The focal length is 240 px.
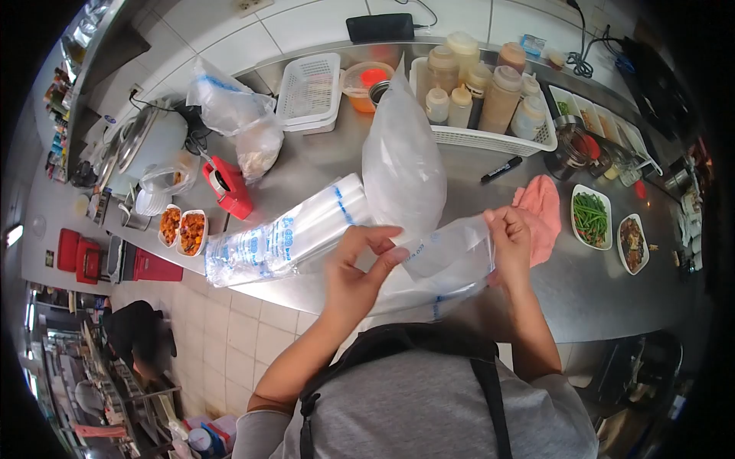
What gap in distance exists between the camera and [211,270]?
1.706 feet

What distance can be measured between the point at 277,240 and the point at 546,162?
704 mm

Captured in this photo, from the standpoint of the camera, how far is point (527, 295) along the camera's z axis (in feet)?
0.891

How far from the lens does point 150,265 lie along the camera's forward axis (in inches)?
52.89

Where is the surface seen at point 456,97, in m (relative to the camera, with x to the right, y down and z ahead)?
(0.191, -0.281, 0.378)

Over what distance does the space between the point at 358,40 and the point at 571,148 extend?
0.593 meters

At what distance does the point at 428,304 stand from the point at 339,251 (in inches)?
10.93

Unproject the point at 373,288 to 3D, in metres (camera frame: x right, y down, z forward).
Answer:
(0.014, 0.053, 0.245)

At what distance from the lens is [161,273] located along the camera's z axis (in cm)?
146.2

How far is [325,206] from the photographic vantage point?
0.522 metres

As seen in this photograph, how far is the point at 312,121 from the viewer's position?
50.4cm

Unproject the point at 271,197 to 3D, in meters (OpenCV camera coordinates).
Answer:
(-0.269, -0.126, 0.673)

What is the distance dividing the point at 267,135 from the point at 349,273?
40.8 centimetres

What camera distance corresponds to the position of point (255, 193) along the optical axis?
0.643 meters

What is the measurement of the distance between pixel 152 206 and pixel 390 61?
973 mm

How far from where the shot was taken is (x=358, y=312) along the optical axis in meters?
0.247

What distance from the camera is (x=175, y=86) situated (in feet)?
2.057
